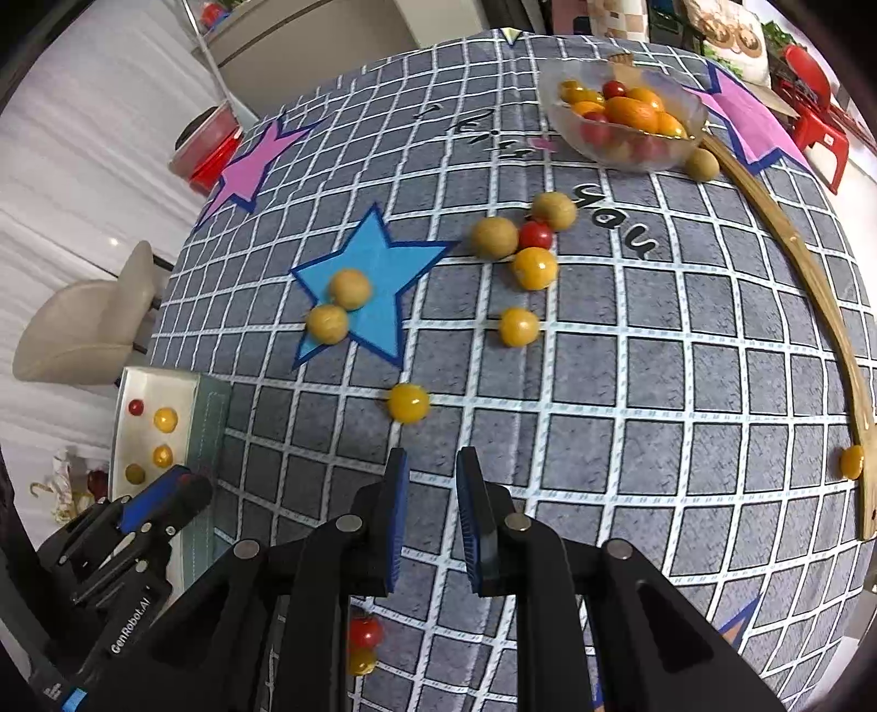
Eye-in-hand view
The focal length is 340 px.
Which of the blue star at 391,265 or the orange fruit at 625,114 would a right-to-left scan of the image pass over first?
the orange fruit
After mirroring the image top-to-bottom, which would appear higher, the blue star or the orange fruit at 625,114?
the blue star
If you subtract the horizontal image position of the orange fruit at 625,114 from that of the blue star, measured from the left edge, is the result positive?
no
